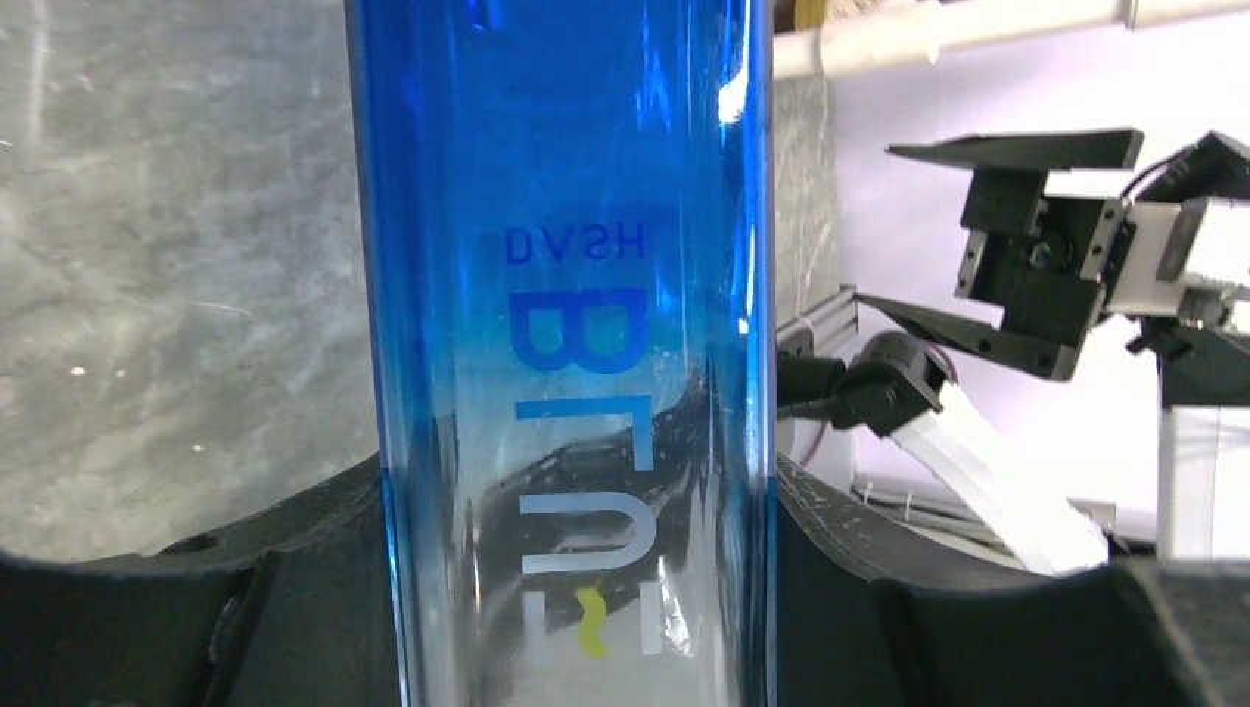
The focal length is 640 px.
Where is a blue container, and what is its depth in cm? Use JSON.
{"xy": [562, 117], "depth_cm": 8.5}
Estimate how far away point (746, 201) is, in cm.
9.1
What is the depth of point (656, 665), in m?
0.10
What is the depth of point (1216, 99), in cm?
60.4
